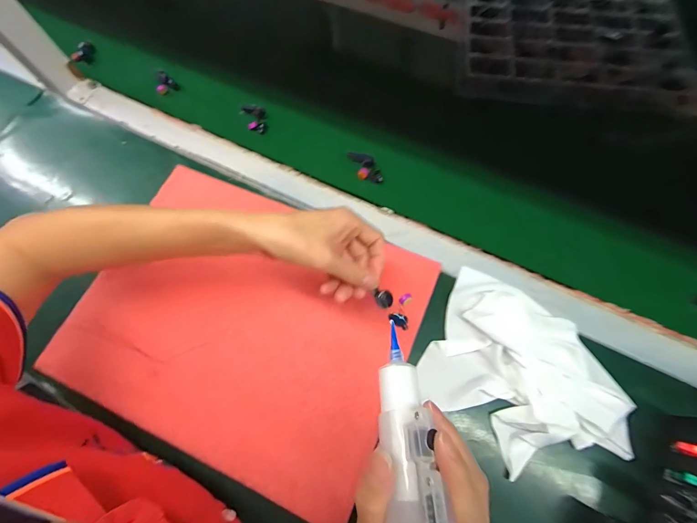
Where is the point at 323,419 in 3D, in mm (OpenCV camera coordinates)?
(-23, 143, 298)

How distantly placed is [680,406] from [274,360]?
1.244 ft

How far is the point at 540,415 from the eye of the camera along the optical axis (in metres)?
0.279

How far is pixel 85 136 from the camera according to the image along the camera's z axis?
0.449m

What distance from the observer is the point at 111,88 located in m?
0.476

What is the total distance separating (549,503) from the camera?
1.076 ft

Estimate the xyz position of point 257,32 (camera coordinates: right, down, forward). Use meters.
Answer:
(-0.179, -0.450, 0.644)

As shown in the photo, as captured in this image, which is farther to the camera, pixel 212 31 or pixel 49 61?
pixel 212 31

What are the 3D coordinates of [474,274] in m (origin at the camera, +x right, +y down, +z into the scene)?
(0.134, 0.014, 0.350)

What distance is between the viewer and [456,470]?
158 millimetres

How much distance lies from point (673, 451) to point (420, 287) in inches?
9.61

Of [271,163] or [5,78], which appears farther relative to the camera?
[5,78]

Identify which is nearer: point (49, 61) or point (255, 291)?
point (255, 291)

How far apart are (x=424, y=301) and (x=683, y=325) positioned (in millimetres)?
271

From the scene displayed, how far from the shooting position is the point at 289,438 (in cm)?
29.5

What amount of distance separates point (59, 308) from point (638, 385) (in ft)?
1.917

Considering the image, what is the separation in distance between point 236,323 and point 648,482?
1.275 ft

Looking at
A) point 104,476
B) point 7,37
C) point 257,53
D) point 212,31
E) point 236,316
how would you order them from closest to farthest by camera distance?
point 104,476, point 236,316, point 7,37, point 212,31, point 257,53

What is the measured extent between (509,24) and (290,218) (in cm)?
44.4

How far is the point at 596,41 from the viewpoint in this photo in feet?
1.445

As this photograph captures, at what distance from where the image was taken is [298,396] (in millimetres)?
310

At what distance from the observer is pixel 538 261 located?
1.381 feet

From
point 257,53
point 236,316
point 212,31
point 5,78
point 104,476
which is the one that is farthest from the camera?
point 257,53
